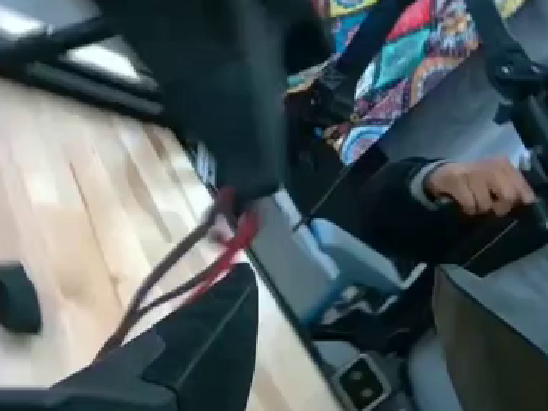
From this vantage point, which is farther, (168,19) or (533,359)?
(168,19)

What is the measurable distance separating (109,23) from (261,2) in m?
0.04

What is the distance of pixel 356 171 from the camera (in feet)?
8.38

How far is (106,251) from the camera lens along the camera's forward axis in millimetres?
433

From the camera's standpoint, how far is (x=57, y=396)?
0.119 feet

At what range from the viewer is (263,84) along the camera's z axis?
0.417 feet

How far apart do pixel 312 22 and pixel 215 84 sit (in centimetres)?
9.6

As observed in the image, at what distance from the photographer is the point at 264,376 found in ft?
1.43

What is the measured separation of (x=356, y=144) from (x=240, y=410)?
8.280ft

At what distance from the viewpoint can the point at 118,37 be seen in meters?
0.13

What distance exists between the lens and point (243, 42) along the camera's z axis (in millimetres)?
124

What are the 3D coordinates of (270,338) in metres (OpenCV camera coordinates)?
(-0.002, 0.128, 0.481)

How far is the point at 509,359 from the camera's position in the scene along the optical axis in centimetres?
7.3

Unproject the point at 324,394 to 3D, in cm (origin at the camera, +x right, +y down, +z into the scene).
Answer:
(4.8, 17.8, 46.5)

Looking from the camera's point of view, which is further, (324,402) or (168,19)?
(324,402)

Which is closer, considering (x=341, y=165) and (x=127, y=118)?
(x=127, y=118)
